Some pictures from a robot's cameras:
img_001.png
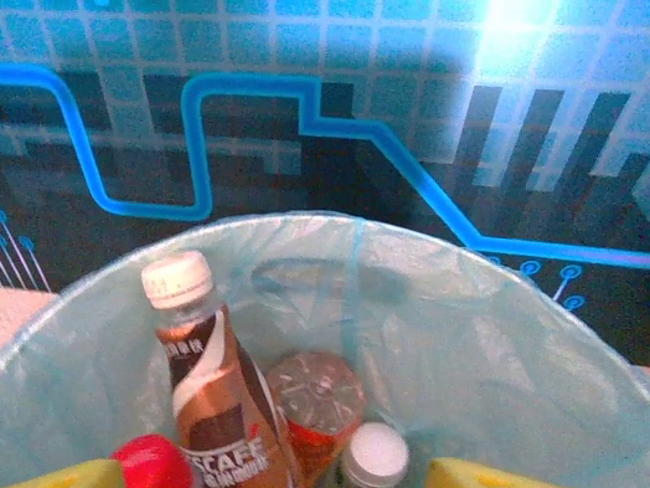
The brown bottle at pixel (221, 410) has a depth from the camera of 23 centimeters.
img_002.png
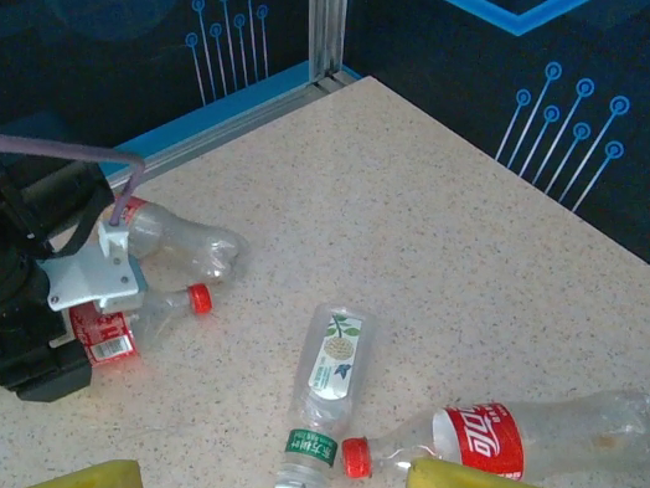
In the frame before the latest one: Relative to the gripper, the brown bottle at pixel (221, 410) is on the left.
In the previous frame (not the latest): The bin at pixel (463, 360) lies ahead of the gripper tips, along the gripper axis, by 14 centimeters.
